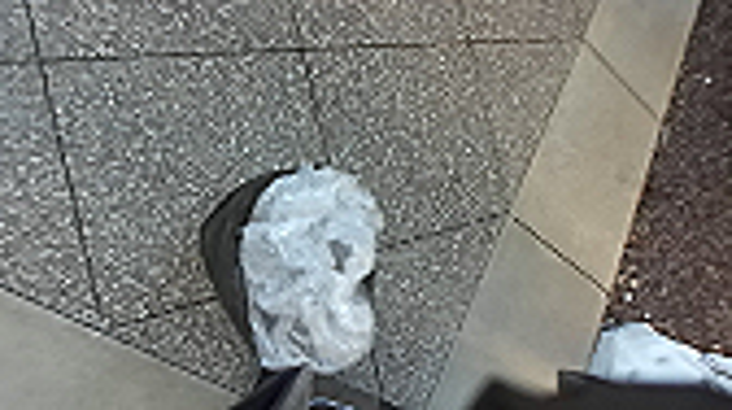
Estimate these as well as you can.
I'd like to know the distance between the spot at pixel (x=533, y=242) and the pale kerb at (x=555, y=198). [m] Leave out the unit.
0.18

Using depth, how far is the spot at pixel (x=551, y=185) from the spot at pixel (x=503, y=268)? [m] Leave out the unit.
0.35

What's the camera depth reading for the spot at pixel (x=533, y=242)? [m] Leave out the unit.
1.27

